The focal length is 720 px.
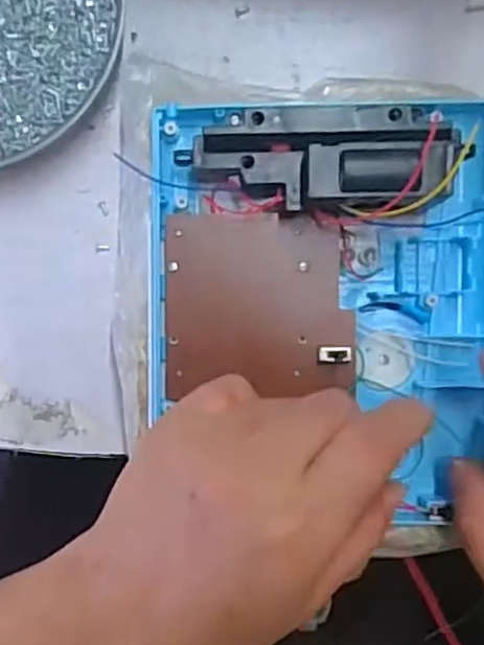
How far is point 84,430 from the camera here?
32.2 centimetres

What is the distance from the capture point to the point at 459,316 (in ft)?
0.962

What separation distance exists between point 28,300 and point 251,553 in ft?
0.553

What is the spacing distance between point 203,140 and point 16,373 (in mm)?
137

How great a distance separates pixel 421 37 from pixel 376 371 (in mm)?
150

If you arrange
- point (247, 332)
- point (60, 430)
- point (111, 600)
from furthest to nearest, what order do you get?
point (60, 430), point (247, 332), point (111, 600)

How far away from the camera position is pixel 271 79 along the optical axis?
1.077ft

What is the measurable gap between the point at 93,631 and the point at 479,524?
139 millimetres

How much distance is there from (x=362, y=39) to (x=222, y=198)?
0.102m

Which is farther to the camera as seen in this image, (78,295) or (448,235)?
(78,295)

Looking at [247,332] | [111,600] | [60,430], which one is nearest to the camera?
[111,600]

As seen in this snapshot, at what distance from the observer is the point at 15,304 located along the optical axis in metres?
0.321

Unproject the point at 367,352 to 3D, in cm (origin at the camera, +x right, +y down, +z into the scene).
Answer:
(5.0, 1.3, 29.5)

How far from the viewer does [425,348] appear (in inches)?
11.59

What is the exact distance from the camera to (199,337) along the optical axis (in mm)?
286

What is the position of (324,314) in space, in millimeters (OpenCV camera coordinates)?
(32, -3, 287)

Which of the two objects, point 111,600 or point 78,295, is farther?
point 78,295

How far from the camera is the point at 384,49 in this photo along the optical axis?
0.331 meters

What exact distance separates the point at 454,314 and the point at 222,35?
159mm

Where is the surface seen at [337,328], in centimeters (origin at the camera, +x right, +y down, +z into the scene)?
(3.7, 0.3, 28.6)

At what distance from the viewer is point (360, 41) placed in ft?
1.083

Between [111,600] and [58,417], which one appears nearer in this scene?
[111,600]

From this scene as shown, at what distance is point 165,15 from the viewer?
324mm
